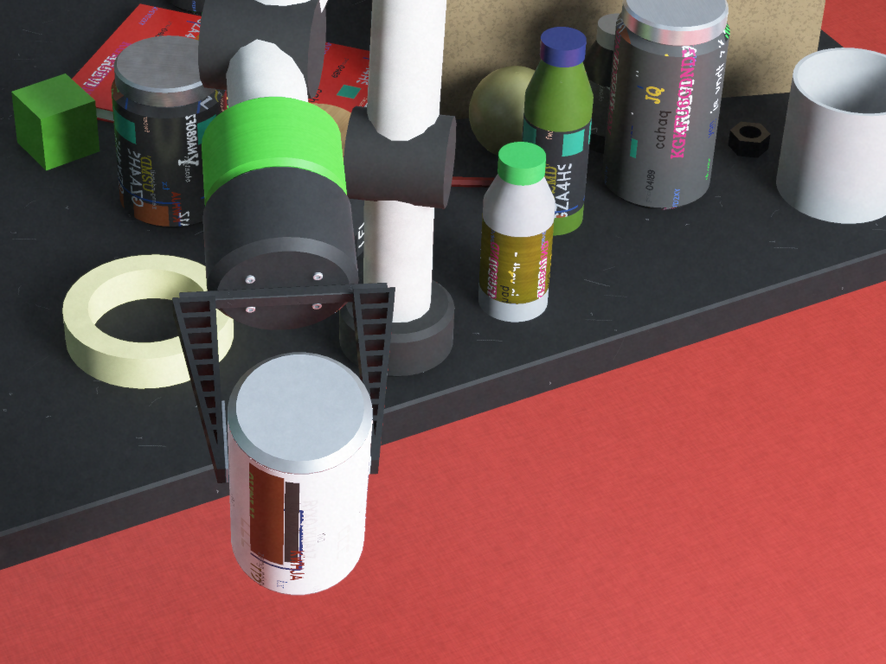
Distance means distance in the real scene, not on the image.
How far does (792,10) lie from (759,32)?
2.9 cm

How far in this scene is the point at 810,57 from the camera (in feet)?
4.857

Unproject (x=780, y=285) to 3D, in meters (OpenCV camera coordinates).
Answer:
(0.228, -0.031, 1.424)

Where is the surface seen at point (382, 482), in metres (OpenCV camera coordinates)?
(-0.067, 0.165, 2.305)

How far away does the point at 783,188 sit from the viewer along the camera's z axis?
4.915ft

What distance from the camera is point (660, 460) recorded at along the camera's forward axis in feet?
7.700

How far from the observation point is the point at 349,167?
1247mm

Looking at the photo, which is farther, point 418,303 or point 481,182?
point 481,182

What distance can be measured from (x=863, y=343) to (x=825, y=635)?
48.8 centimetres

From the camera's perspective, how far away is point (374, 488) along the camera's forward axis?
229.7cm

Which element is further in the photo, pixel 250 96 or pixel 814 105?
pixel 814 105

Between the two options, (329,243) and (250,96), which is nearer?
(329,243)

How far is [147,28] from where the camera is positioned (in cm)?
163.4

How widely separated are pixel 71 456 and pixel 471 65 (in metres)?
0.456

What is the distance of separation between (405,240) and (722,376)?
4.055ft

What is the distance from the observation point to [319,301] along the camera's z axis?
3.501 feet

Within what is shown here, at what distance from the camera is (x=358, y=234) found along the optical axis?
141.2 centimetres

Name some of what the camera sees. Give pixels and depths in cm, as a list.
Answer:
- bottle [516,236]: 133.9 cm
- jar [162,130]: 139.3 cm
